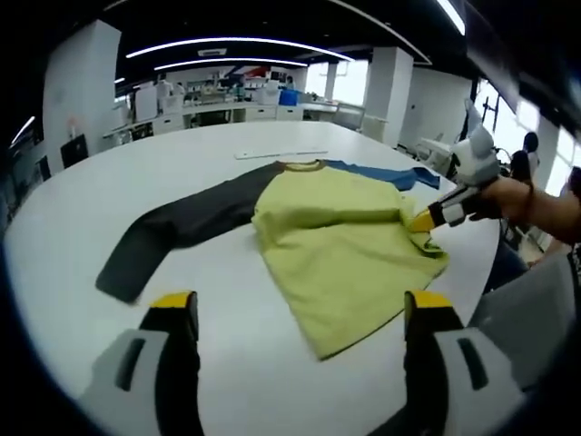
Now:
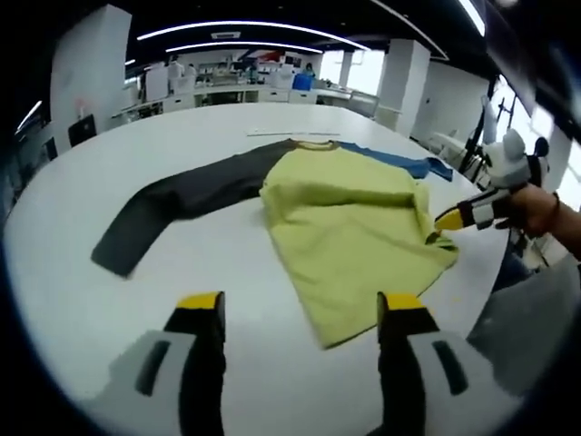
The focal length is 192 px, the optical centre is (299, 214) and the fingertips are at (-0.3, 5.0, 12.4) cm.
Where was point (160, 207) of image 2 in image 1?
[158, 236]
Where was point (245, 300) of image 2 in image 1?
[243, 320]
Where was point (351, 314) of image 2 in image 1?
[344, 327]
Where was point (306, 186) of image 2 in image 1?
[295, 210]
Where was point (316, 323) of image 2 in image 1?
[311, 338]
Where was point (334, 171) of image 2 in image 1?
[322, 191]
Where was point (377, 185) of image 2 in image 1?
[363, 203]
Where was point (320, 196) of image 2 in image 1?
[309, 219]
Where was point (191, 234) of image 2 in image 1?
[189, 263]
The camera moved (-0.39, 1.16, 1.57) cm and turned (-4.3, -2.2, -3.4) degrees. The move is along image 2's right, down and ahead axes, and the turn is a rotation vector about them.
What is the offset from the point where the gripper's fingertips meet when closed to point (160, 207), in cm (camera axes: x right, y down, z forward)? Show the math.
In image 1: (158, 236)
Lens distortion: too large to triangulate
Estimated depth ≈ 21.1 cm
Right of the camera ≈ -18.8 cm
Down from the camera ≈ -0.9 cm
From the fingertips = (right, down, depth) − fingertips = (-18.8, -0.9, 21.1) − (-0.3, 5.0, 12.4) = (-18.5, -5.9, 8.7) cm
Would the fingertips close on that exact spot? no
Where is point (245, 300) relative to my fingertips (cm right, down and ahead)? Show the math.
In image 1: (243, 320)
Lens distortion: too large to triangulate
Estimated depth ≈ 15.2 cm
Right of the camera ≈ -4.7 cm
Down from the camera ≈ 7.5 cm
From the fingertips = (right, down, depth) − fingertips = (-4.7, 7.5, 15.2) − (-0.3, 5.0, 12.4) = (-4.4, 2.5, 2.8) cm
Would the fingertips close on that exact spot? no
